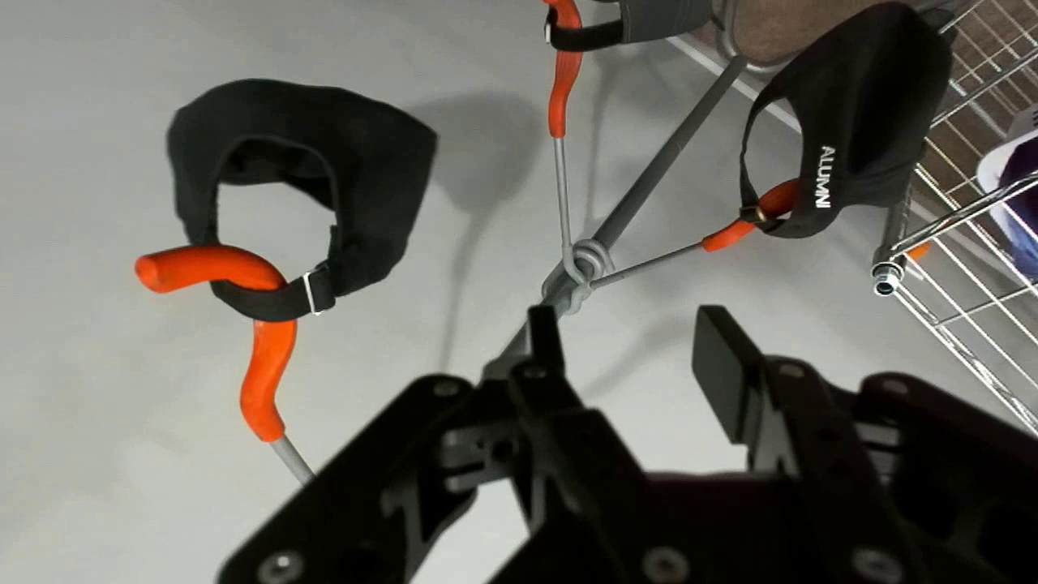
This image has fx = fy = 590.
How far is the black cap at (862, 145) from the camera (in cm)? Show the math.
Physical size ≈ 12.7 cm
Edge pixels: (788, 65), (904, 190)
Apparent size = √((904 − 788)² + (190 − 65)²) = 171 px
Depth = focal length × physical size / apparent size = 590 × 12.7 / 171 = 43.8 cm
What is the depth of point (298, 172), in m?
0.28
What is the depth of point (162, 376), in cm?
62.9
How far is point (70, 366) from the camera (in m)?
0.60
